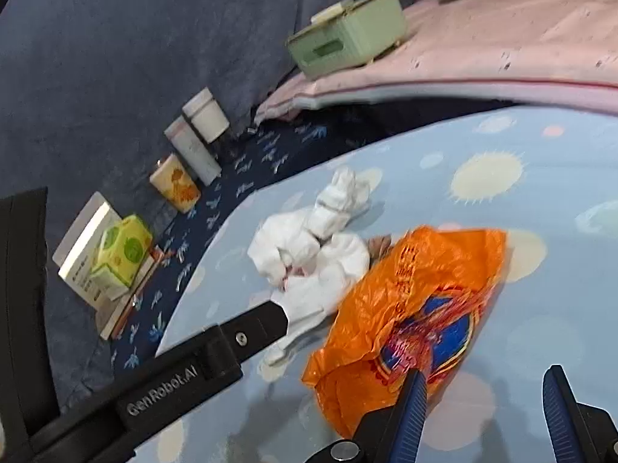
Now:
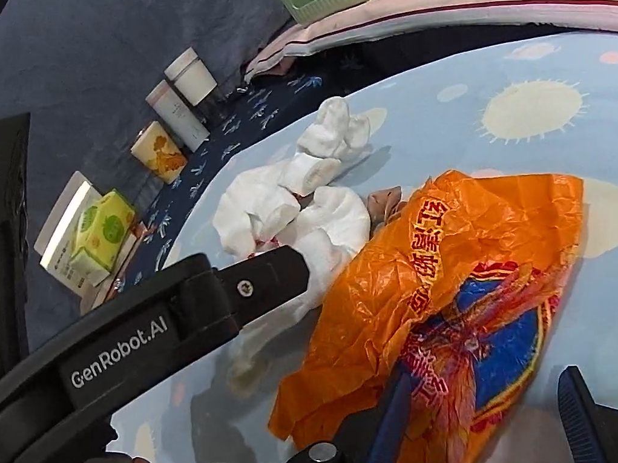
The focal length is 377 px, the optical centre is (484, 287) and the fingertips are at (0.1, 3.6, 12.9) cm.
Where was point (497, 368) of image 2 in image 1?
[445, 349]
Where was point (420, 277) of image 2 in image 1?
[400, 294]
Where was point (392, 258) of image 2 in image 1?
[383, 282]
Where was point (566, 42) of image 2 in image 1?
[520, 117]
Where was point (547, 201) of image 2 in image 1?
[482, 246]
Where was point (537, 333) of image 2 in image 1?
[469, 328]
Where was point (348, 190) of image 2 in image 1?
[355, 235]
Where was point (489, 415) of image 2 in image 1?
[437, 375]
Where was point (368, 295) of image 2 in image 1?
[368, 305]
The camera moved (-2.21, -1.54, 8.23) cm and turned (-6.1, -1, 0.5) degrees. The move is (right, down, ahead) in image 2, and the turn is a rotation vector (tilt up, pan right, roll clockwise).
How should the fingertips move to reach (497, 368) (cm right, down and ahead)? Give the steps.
In image 1: (445, 349)
Lens distortion: small
Without the rotation = (445, 349) rotated by (6.1, 1, -0.5) degrees = (452, 309)
Shift in y = 309 - 368 = -59 px
Pixels from centre = 309 - 287 = 22 px
Depth = (focal length * move down - pixels from centre * move ahead) / shift = (377 * (-1.54) - 22 * 8.23) / (-59) = (-580.58 - 181.06) / (-59) = -761.64 / (-59) = 12.9 cm
Right of the camera = (x - centre x) * depth / focal length = (497 - 484) * 12.9 / 377 = 0.4 cm
Down from the camera = (y - centre y) * depth / focal length = (368 - 287) * 12.9 / 377 = 2.8 cm
Offset = (right, down, depth) - fingertips = (0.4, 2.8, 12.9) - (0.1, 3.6, 12.9) = (0.3, -0.8, 0.0) cm
If I closed now, would that point be between the fingertips? yes
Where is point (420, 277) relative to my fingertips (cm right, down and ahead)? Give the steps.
In image 1: (400, 294)
Lens distortion: small
Without the rotation = (400, 294) rotated by (6.1, 1, -0.5) degrees = (406, 255)
Shift in y = 255 - 277 = -22 px
Pixels from centre = 255 - 287 = -32 px
Depth = (focal length * move down - pixels from centre * move ahead) / shift = (377 * (-1.54) - (-32) * 8.23) / (-22) = (-580.58 - (-263.36)) / (-22) = -317.22 / (-22) = 14.4 cm
Right of the camera = (x - centre x) * depth / focal length = (420 - 484) * 14.4 / 377 = -2.4 cm
Down from the camera = (y - centre y) * depth / focal length = (277 - 287) * 14.4 / 377 = -0.4 cm
Offset = (right, down, depth) - fingertips = (-2.4, -0.4, 14.4) - (0.1, 3.6, 12.9) = (-2.5, -4.0, 1.5) cm
If I closed now, would that point be between the fingertips? no
